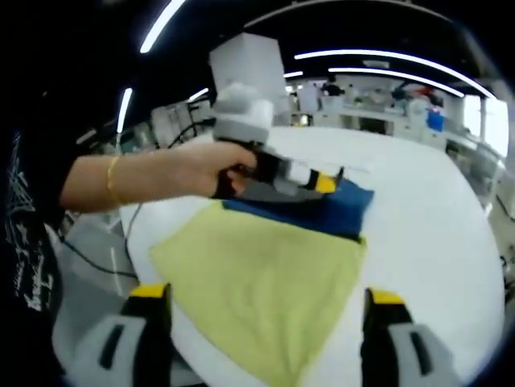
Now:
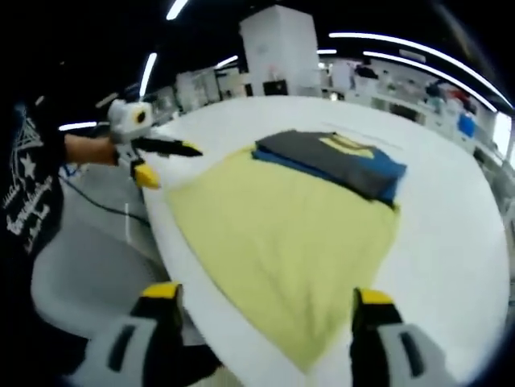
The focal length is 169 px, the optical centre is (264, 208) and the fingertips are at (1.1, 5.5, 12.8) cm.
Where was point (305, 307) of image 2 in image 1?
[281, 349]
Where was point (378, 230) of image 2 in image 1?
[343, 269]
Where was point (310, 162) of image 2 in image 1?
[277, 209]
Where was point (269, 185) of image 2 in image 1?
[240, 237]
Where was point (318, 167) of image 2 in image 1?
[285, 212]
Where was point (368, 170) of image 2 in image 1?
[333, 207]
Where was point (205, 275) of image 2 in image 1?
[193, 327]
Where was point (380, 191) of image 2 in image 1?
[345, 227]
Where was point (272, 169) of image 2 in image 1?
[242, 219]
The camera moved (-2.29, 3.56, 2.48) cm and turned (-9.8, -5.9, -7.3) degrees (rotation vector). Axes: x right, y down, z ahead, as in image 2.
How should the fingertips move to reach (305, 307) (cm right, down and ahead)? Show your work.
Same point in image 1: (281, 349)
Lens distortion: too large to triangulate
Depth by eye ≈ 13.5 cm
Right of the camera ≈ 3.9 cm
Down from the camera ≈ 9.2 cm
From the fingertips = (right, down, depth) − fingertips = (3.9, 9.2, 13.5) − (1.1, 5.5, 12.8) = (2.8, 3.7, 0.7) cm
Between the fingers? no
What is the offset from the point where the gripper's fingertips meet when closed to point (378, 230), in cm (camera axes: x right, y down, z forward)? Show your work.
Same point in image 1: (343, 269)
Lens distortion: too large to triangulate
Depth by eye ≈ 18.0 cm
Right of the camera ≈ 14.6 cm
Down from the camera ≈ 2.9 cm
From the fingertips = (right, down, depth) − fingertips = (14.6, 2.9, 18.0) − (1.1, 5.5, 12.8) = (13.5, -2.6, 5.2) cm
Between the fingers? no
